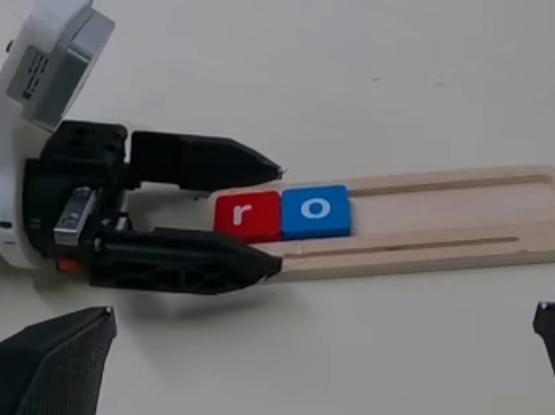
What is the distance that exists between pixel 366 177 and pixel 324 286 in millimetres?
70

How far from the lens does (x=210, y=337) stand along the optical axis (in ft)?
0.82

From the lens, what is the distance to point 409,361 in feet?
0.77

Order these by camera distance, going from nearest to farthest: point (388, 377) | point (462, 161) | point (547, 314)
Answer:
point (547, 314) → point (388, 377) → point (462, 161)

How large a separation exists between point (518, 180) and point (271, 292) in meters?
0.13

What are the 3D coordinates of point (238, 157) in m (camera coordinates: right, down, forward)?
(-0.019, -0.023, 0.310)

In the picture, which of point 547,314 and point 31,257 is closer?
point 547,314

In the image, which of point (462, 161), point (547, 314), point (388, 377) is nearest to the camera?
point (547, 314)

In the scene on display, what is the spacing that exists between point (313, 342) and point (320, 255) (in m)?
0.04

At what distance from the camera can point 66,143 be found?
0.896 feet

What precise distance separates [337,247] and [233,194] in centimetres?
6.4

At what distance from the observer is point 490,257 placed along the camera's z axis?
0.872 ft

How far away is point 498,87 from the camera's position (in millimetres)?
379

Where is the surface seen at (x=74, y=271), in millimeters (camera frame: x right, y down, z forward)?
(-91, 29, 282)

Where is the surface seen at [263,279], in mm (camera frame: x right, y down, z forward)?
(-6, 31, 272)

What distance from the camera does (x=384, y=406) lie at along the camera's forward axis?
0.22 metres

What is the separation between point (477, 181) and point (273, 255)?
0.348ft

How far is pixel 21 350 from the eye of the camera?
0.245 ft

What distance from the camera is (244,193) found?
31.3 cm

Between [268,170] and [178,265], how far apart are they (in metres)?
0.09

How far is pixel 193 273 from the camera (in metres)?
0.25

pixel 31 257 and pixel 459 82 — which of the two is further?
pixel 459 82
